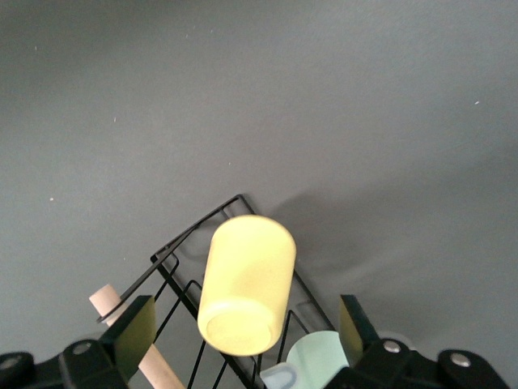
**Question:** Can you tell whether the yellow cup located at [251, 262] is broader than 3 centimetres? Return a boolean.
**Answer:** True

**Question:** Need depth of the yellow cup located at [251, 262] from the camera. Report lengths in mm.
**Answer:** Looks like 220 millimetres.

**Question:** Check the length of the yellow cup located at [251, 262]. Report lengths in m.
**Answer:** Estimated 0.102 metres.

